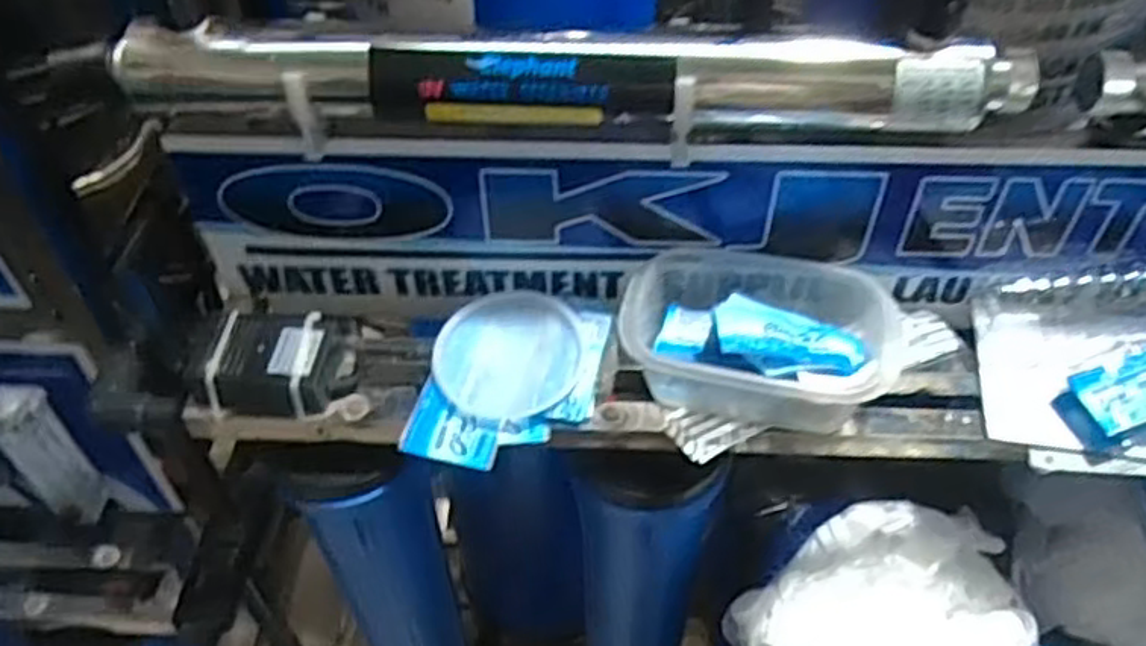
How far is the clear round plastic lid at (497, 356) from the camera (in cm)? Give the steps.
Endpoints: (431, 356), (582, 356)
True span ~ 10.9 cm
Span in the image = 582 - 431 = 151 px
Focal length ~ 920 px
Depth = focal length * true span / span in the image = 920 * 10.9 / 151 = 66.4 cm
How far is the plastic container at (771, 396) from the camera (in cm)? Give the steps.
Endpoints: (616, 319), (904, 360)
True span ~ 20.3 cm
Span in the image = sqrt((904 - 616)**2 + (360 - 319)**2) = 291 px
Depth = focal length * true span / span in the image = 920 * 20.3 / 291 = 64.2 cm
